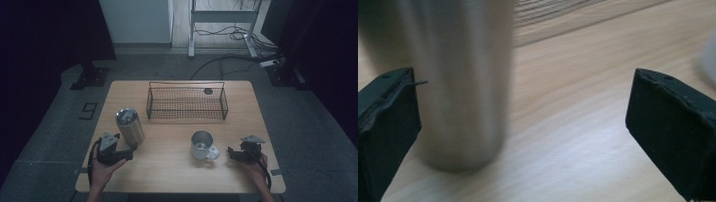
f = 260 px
Please give distance of the surface at (x=697, y=41) from the tumbler seen at (x=444, y=50). Roughly is fine.
about 33 centimetres
Depth reading at the surface at (x=485, y=39)? Roughly is fine.
about 13 centimetres
distance from camera to the tumbler seen at (x=444, y=50)? Roughly is fine.
about 12 centimetres
What's the depth to the surface at (x=614, y=201)? Roughly is fine.
about 21 centimetres
